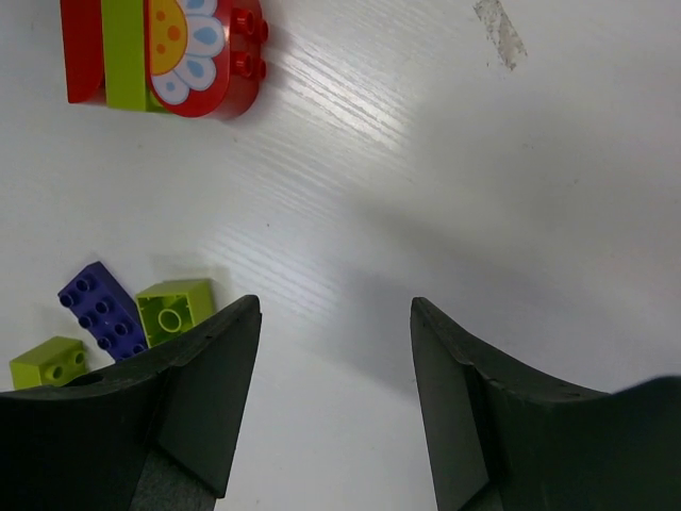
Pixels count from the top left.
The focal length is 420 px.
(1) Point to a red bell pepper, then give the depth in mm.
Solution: Not in frame.
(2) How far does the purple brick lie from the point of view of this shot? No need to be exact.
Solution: 235 mm.
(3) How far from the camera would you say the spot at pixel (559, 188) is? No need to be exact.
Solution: 186 mm.
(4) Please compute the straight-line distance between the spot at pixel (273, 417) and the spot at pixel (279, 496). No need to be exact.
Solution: 59 mm.
